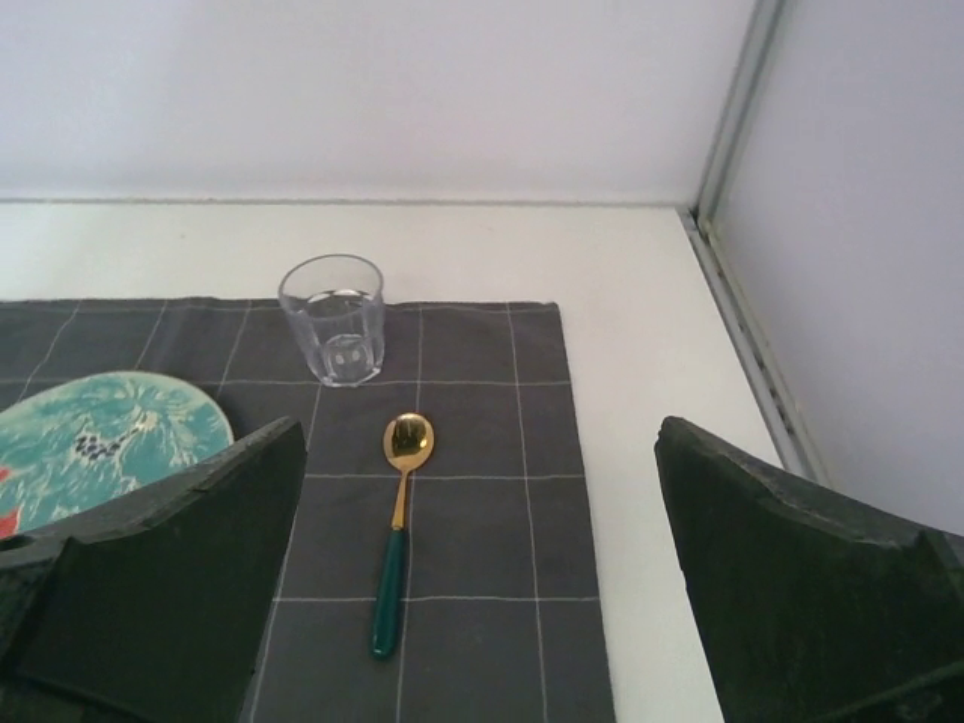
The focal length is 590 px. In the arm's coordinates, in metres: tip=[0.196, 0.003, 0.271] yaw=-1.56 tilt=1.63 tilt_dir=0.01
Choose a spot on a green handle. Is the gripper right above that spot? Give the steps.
Green handle: pixel (386, 624)
Where the gripper would land: (476, 695)
Gap right in the image ≈ -0.058 m
Gap up in the image ≈ 0.040 m
Image right, in the arm's axes = (cos(yaw), sin(yaw)) = (cos(-1.56), sin(-1.56)) = (0.011, -1.000)
Image up, in the arm's axes = (-sin(yaw), cos(yaw)) = (1.000, 0.011)
Move = gap right · image right + gap up · image up = -0.058 · (0.011, -1.000) + 0.040 · (1.000, 0.011) = (0.039, 0.058) m
Goal = tip + move = (0.196, 0.003) + (0.039, 0.058) = (0.235, 0.061) m
Distance to move = √(0.039² + 0.058²) = 0.070 m
Lined up (within 0.02 m)? 0.070 ≥ 0.02, so no
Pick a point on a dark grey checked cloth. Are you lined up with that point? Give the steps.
Dark grey checked cloth: pixel (503, 643)
Where the gripper would land: (476, 695)
Gap right in the image ≈ 0.017 m
Gap up in the image ≈ 0.030 m
Image right, in the arm's axes = (cos(yaw), sin(yaw)) = (cos(-1.56), sin(-1.56)) = (0.011, -1.000)
Image up, in the arm's axes = (-sin(yaw), cos(yaw)) = (1.000, 0.011)
Move = gap right · image right + gap up · image up = 0.017 · (0.011, -1.000) + 0.030 · (1.000, 0.011) = (0.030, -0.017) m
Goal = tip + move = (0.196, 0.003) + (0.030, -0.017) = (0.226, -0.014) m
Distance to move = √(0.030² + (-0.017)²) = 0.034 m
Lined up (within 0.02 m)? 0.034 ≥ 0.02, so no
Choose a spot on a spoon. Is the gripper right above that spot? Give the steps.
Spoon: pixel (410, 436)
Where the gripper would land: (476, 695)
Gap right in the image ≈ -0.052 m
Gap up in the image ≈ 0.178 m
Image right, in the arm's axes = (cos(yaw), sin(yaw)) = (cos(-1.56), sin(-1.56)) = (0.011, -1.000)
Image up, in the arm's axes = (-sin(yaw), cos(yaw)) = (1.000, 0.011)
Move = gap right · image right + gap up · image up = -0.052 · (0.011, -1.000) + 0.178 · (1.000, 0.011) = (0.177, 0.054) m
Goal = tip + move = (0.196, 0.003) + (0.177, 0.054) = (0.373, 0.057) m
Distance to move = √(0.177² + 0.054²) = 0.185 m
Lined up (within 0.02 m)? 0.185 ≥ 0.02, so no
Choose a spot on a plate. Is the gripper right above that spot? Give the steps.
Plate: pixel (95, 437)
Where the gripper would land: (476, 695)
Gap right in the image ≈ -0.303 m
Gap up in the image ≈ 0.181 m
Image right, in the arm's axes = (cos(yaw), sin(yaw)) = (cos(-1.56), sin(-1.56)) = (0.011, -1.000)
Image up, in the arm's axes = (-sin(yaw), cos(yaw)) = (1.000, 0.011)
Move = gap right · image right + gap up · image up = -0.303 · (0.011, -1.000) + 0.181 · (1.000, 0.011) = (0.178, 0.305) m
Goal = tip + move = (0.196, 0.003) + (0.178, 0.305) = (0.374, 0.308) m
Distance to move = √(0.178² + 0.305²) = 0.353 m
Lined up (within 0.02 m)? 0.353 ≥ 0.02, so no
